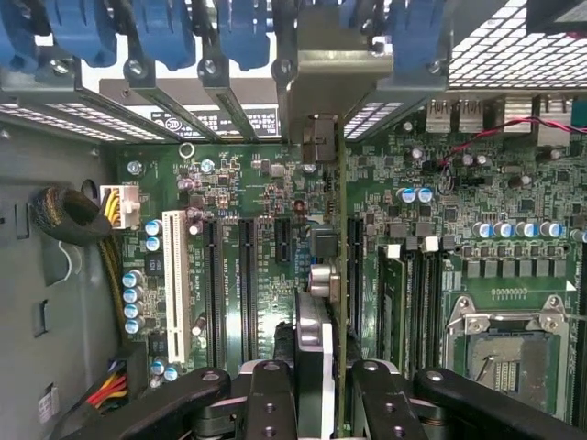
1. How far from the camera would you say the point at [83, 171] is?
About 18 cm
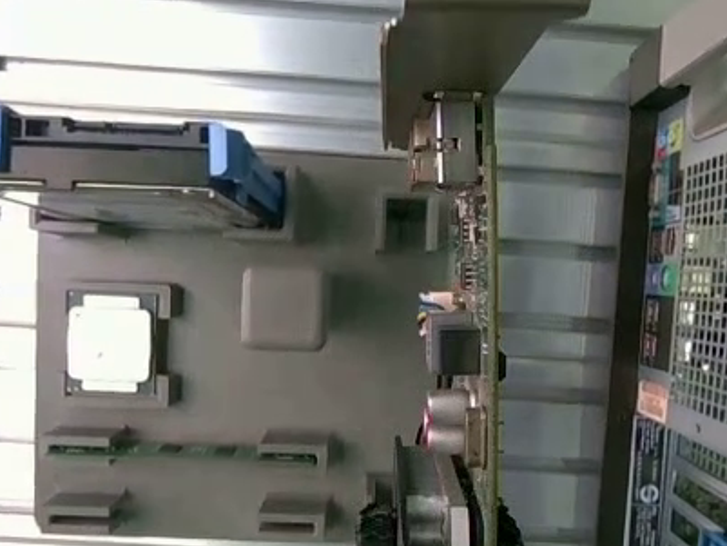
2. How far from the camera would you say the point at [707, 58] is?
About 29 cm
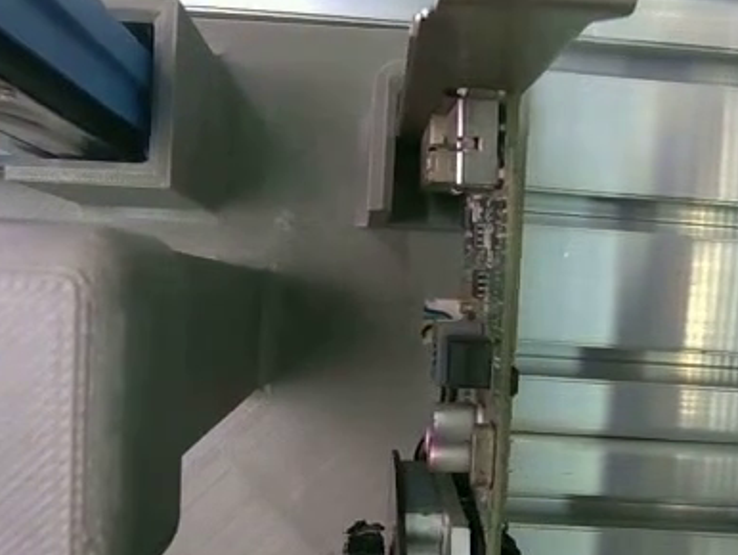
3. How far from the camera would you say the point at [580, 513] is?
About 20 cm
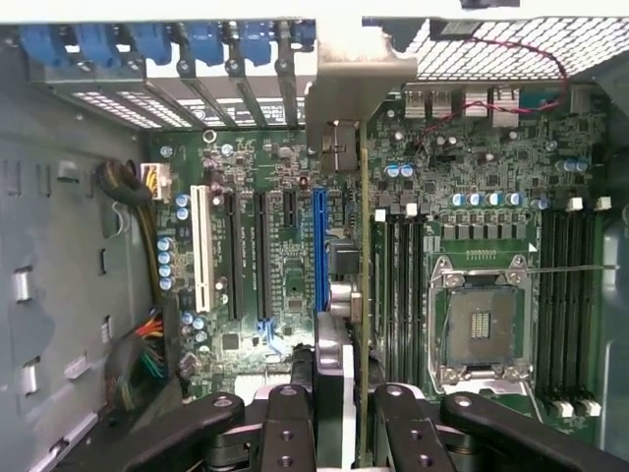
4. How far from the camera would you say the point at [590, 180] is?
About 27 cm
